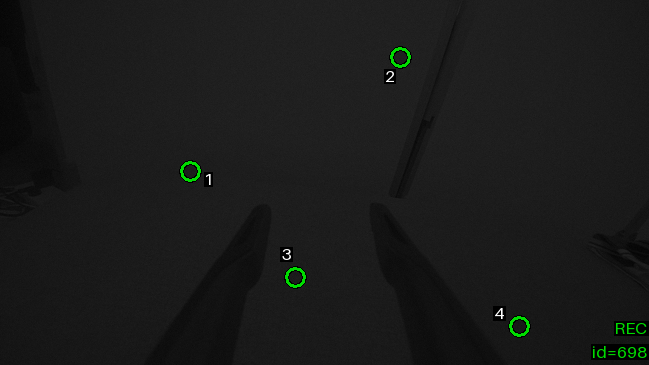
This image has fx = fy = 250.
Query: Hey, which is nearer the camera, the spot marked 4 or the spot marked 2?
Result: spot marked 4
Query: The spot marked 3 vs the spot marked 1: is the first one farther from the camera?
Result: Nope
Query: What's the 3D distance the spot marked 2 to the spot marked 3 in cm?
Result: 62.2
